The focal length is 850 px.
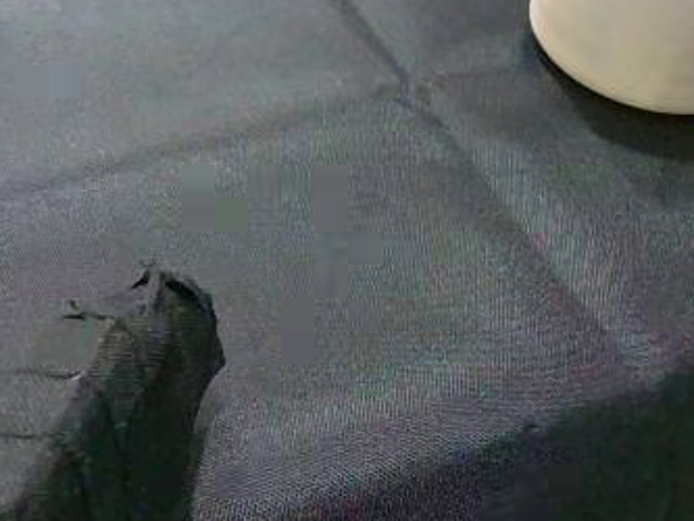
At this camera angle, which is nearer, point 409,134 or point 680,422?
point 680,422

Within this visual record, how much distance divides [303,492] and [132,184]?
6.4cm

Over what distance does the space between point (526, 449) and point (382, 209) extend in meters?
0.048

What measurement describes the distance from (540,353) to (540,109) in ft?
0.192

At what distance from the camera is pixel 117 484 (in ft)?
0.261

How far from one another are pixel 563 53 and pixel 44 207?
0.100 m

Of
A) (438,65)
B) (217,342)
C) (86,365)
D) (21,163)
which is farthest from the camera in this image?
(438,65)

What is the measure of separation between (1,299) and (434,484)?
0.071 m

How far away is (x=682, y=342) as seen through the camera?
0.438 feet

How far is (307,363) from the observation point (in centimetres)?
12.8

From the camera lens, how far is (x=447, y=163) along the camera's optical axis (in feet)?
0.513

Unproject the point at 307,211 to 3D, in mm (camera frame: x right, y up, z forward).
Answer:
(-6, 9, 147)

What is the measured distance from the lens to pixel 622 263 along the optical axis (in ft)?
0.469

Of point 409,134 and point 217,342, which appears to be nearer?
point 217,342

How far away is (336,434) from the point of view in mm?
121

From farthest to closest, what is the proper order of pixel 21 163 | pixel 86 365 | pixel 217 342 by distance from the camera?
pixel 21 163, pixel 217 342, pixel 86 365

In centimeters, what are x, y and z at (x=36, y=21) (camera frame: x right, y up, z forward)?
(-6.4, 4.9, 17.7)

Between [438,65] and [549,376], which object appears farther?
[438,65]

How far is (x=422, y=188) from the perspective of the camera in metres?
0.152

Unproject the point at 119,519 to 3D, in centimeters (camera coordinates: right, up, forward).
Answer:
(-2.0, -2.3, 8.0)

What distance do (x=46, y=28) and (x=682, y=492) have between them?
0.491ft

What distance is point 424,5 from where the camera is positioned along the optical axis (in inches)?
7.39

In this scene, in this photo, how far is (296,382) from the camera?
0.126 metres
